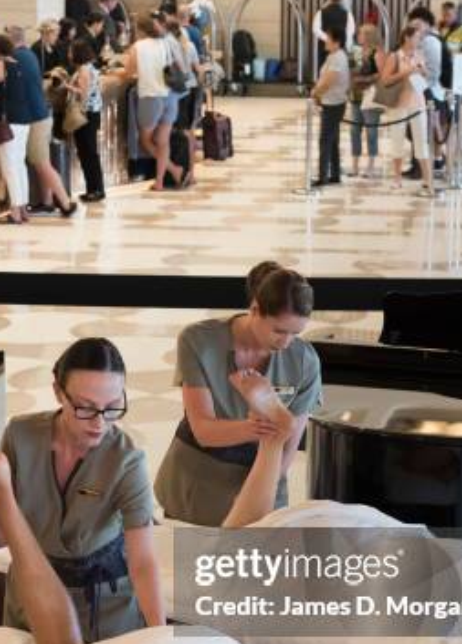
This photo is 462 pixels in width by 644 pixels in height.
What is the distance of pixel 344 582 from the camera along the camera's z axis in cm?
416

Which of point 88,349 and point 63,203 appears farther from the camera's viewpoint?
point 63,203

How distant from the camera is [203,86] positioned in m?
21.3

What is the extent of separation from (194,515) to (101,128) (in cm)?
1282

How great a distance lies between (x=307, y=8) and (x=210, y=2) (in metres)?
2.31

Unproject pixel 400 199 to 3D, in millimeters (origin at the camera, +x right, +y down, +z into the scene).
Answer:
(1535, -1105, 17897)

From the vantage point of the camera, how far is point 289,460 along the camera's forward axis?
17.0ft

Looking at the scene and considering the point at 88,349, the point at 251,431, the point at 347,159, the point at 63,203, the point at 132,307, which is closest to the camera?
the point at 88,349

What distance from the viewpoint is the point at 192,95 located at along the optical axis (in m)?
18.7

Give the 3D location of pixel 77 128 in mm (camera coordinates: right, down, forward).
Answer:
(-1310, -1651, 16934)

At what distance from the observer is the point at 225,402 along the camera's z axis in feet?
17.5

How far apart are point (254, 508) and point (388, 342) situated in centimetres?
278

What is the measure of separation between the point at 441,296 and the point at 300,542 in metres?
3.47

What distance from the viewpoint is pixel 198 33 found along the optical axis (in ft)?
74.8

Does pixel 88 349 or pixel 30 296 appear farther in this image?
pixel 30 296

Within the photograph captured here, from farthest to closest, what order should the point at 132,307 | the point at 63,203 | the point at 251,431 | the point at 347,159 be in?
the point at 347,159, the point at 63,203, the point at 132,307, the point at 251,431

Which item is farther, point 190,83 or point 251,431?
point 190,83

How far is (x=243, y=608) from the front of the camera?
3956 mm

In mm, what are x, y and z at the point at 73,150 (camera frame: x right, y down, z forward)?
(-1394, -1523, 17601)

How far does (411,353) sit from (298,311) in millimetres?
2018

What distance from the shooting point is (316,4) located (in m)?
33.1

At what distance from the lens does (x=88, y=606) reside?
419cm

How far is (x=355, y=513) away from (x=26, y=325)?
752 centimetres
